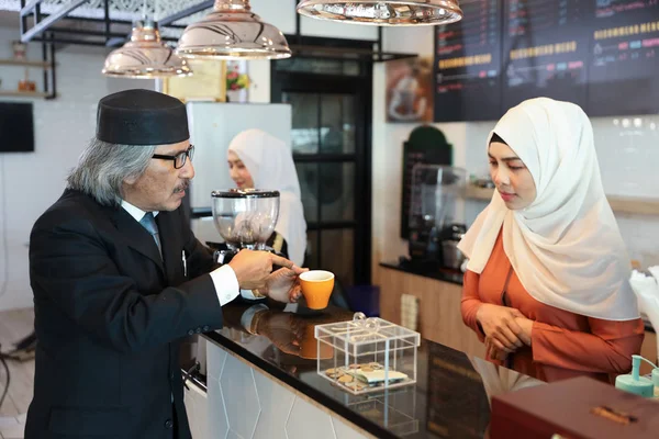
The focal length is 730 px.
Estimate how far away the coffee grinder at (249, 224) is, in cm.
247.5
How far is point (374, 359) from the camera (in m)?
1.617
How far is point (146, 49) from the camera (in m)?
3.123
